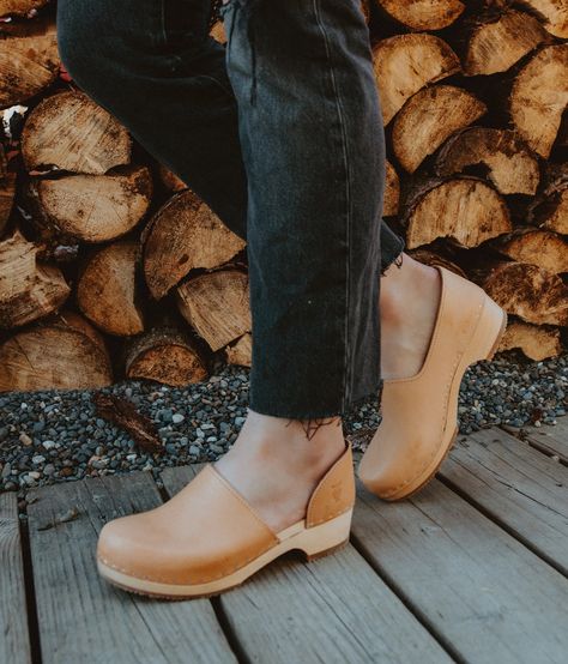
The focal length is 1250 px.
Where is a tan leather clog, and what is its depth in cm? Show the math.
Position in the image: (217, 536)
Edges: (97, 565), (351, 505)
Size in the image = √((351 - 97)² + (565 - 505)²) = 261 px
True size ≈ 24.1 cm
Distance = focal length × true size / size in the image = 1250 × 24.1 / 261 = 115.4 cm
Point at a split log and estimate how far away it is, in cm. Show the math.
Position in the image: (90, 204)
Edges: (31, 211), (151, 195)
Size in the image = √((151 - 31)² + (211 - 195)²) = 121 px
True size ≈ 16.1 cm
Distance = focal length × true size / size in the image = 1250 × 16.1 / 121 = 166.3 cm
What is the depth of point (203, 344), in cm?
183.7
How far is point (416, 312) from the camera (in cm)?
131.3
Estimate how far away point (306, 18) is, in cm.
105.2
